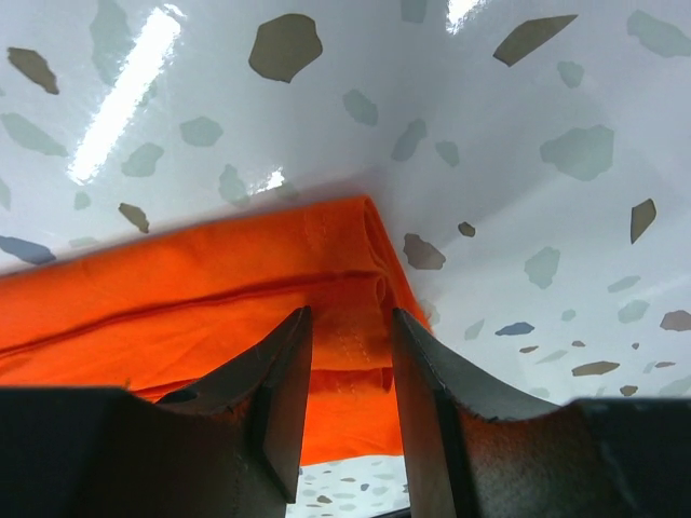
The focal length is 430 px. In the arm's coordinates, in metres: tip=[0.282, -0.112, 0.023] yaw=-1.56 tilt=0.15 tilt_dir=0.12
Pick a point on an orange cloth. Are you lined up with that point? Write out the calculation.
Orange cloth: at (147, 315)
Spot straight below the gripper: (350, 316)
Offset right in the image ~ -0.078 m
Offset up in the image ~ -0.009 m
Image right, in the arm's axes = (cos(yaw), sin(yaw)) = (cos(-1.56), sin(-1.56)) = (0.011, -1.000)
Image up, in the arm's axes = (-sin(yaw), cos(yaw)) = (1.000, 0.011)
Move = offset right * image right + offset up * image up = -0.078 * (0.011, -1.000) + (-0.009) * (1.000, 0.011) = (-0.010, 0.078) m
Goal = tip + move = (0.282, -0.112) + (-0.010, 0.078) = (0.272, -0.034) m
Length of the move = sqrt((-0.010)**2 + 0.078**2) = 0.079 m
Lined up (within 0.02 m)? 0.079 >= 0.02, so no
